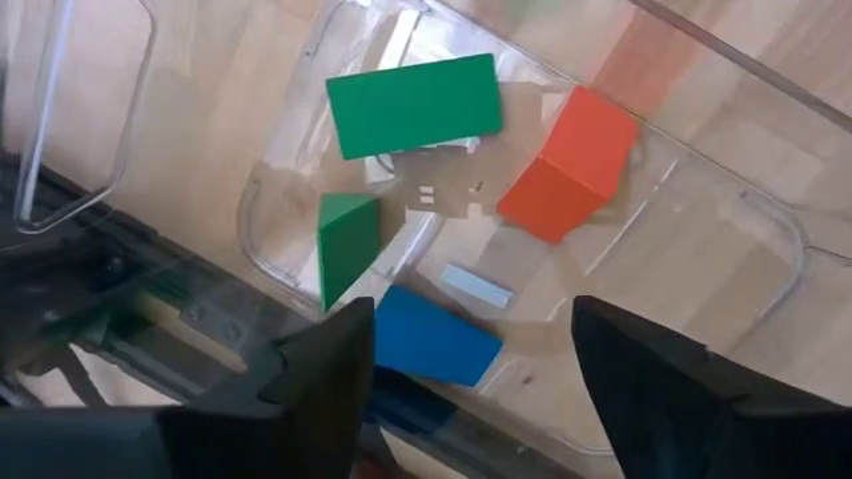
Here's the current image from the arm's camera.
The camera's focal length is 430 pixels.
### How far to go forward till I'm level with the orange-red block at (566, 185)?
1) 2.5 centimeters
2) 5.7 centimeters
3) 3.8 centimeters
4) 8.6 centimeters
2

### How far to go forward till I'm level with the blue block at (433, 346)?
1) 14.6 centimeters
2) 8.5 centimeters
2

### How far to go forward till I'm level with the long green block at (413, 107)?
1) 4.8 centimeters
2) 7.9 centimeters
2

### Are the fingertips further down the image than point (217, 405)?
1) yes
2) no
2

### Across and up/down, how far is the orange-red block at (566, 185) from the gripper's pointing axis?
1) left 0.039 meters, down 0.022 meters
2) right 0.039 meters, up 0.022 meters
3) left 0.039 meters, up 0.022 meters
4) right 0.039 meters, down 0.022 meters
2

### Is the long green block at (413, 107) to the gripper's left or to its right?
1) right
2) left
2

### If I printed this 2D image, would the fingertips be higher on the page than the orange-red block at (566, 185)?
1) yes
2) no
2

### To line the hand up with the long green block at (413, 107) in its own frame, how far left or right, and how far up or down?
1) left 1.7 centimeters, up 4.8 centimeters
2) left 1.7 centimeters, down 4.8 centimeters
1

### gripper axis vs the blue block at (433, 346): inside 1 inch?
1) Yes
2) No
2

